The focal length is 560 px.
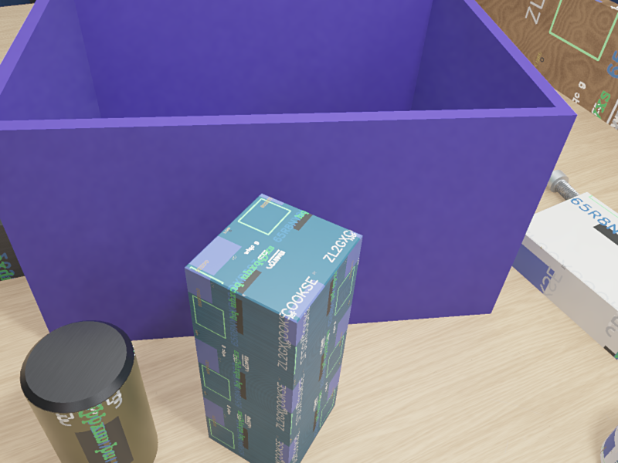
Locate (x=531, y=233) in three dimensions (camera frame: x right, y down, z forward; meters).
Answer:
(0.221, 0.002, 0.559)

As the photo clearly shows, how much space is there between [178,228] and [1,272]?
231 mm

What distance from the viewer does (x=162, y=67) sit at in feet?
2.07

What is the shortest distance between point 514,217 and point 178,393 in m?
0.31

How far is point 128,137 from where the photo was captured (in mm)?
357

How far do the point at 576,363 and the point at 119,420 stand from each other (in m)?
0.39

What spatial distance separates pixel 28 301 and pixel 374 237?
32.8 cm

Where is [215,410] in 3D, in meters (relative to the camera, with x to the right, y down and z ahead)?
(-0.066, 0.126, 0.397)

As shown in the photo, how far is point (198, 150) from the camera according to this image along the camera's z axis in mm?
370

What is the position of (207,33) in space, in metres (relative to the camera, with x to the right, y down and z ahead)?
(-0.111, -0.216, 0.612)

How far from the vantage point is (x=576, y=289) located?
0.52 m

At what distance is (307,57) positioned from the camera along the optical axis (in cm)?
64.6

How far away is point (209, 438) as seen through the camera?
1.427ft

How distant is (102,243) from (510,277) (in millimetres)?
397

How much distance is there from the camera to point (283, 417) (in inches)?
13.74

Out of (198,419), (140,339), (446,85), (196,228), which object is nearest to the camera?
(196,228)

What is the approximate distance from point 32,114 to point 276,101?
31.0 centimetres

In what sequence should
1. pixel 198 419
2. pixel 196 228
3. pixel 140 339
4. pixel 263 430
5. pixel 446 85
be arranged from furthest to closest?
pixel 446 85 → pixel 140 339 → pixel 198 419 → pixel 196 228 → pixel 263 430

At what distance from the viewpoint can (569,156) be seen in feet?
2.45

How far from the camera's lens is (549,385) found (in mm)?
486

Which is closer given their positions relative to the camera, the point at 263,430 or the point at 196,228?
the point at 263,430

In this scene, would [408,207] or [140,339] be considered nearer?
[408,207]
